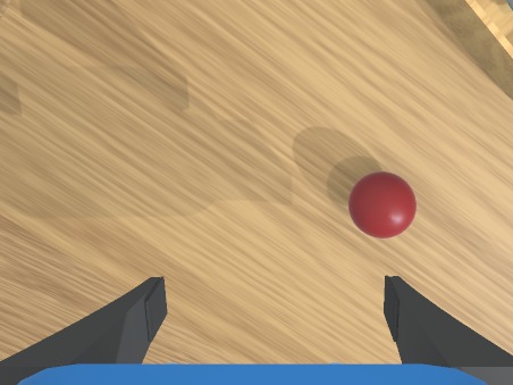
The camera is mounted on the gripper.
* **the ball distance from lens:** 18.8 centimeters
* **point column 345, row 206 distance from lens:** 22.4 centimeters
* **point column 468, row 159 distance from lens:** 21.8 centimeters
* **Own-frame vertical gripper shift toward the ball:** up
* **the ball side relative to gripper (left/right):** right
